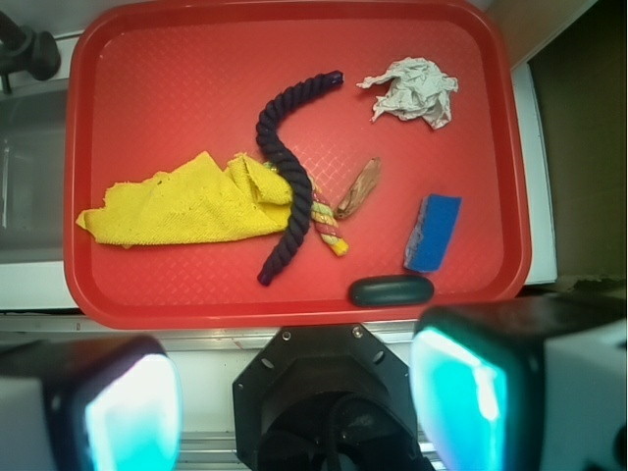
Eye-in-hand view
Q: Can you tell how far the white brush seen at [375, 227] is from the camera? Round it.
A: not in the image
Q: Find the depth of the tray seen at [167, 88]. Round it.
A: around 30 cm
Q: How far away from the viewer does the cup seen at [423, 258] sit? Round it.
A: no cup visible
Q: Find a white paper. Give the pixel, then the depth in cm.
A: [413, 90], 28 cm
Q: Tell me how far into the scene the spot at [501, 162] sits, measured from the camera. Round it.
A: around 30 cm
